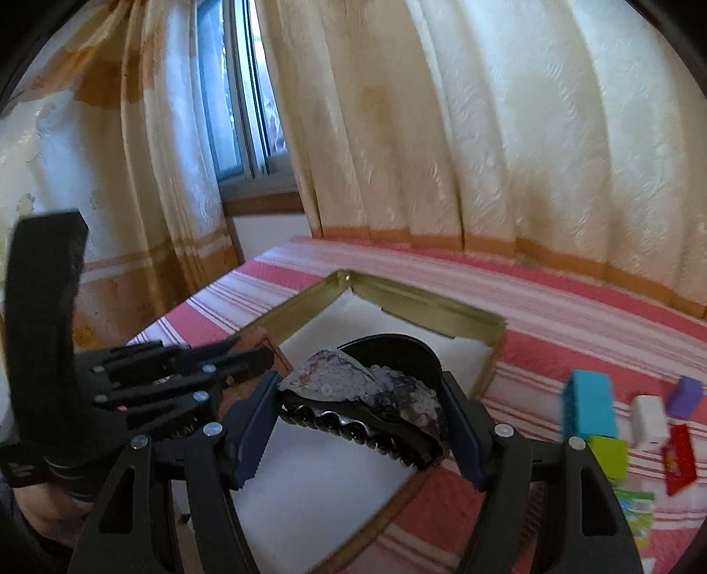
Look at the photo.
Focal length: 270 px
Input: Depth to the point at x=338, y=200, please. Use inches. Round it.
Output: ~20 inches.
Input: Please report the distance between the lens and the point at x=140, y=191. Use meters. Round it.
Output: ~0.73 meters.
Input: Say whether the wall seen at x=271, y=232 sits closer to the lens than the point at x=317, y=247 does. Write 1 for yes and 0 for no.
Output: 0
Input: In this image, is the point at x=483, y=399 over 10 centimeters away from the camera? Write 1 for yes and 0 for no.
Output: 1
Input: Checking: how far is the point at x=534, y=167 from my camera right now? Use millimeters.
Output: ~288 millimeters.
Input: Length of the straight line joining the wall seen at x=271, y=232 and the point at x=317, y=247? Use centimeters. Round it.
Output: ~30 centimeters.
